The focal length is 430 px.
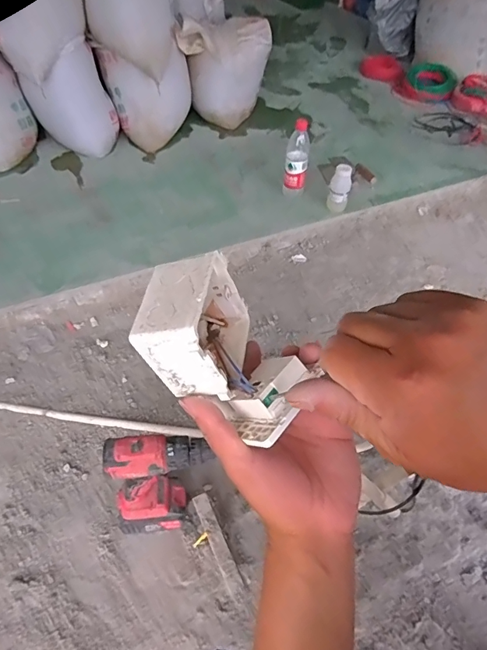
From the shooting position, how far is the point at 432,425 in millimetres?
186

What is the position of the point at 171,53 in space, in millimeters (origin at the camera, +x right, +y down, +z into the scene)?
(-227, -855, 1392)

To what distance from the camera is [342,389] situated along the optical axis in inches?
8.31

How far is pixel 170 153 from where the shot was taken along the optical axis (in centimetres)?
149.4

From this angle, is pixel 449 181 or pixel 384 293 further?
pixel 449 181

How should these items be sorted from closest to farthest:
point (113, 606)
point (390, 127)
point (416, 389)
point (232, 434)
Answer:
1. point (416, 389)
2. point (232, 434)
3. point (113, 606)
4. point (390, 127)

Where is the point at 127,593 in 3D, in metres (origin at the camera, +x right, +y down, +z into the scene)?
(-0.187, 0.436, 0.694)

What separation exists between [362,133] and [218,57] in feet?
1.996

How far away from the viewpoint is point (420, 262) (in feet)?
4.194

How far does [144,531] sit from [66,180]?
108.2 cm

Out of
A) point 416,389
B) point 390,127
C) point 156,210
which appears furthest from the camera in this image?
point 390,127

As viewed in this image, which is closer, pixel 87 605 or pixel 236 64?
pixel 87 605

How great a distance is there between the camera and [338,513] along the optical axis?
294 millimetres

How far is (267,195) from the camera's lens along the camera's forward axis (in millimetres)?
1339

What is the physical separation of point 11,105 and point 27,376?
0.877 meters

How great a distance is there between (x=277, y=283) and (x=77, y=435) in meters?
0.635

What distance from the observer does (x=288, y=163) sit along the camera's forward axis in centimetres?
131.2

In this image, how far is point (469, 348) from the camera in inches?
7.53

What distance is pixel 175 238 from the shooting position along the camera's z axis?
1262 millimetres

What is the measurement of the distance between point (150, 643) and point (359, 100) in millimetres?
2023

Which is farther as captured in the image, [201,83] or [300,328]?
[201,83]

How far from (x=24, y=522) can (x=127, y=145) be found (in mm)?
1229

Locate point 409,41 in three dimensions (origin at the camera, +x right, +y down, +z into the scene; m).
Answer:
(0.843, -1.434, 2.228)
